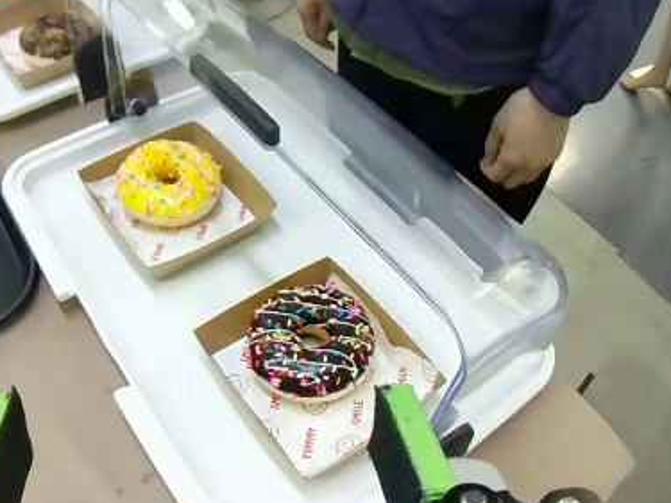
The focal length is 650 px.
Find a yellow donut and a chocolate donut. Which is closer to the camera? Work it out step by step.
Yellow donut: at (170, 185), depth ≈ 58.1 cm
Chocolate donut: at (321, 314), depth ≈ 46.7 cm
Compare the depths: 46.7 < 58.1
Closer to the camera: chocolate donut
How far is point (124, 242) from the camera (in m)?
0.56
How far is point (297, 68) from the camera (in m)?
0.46
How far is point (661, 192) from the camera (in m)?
1.74
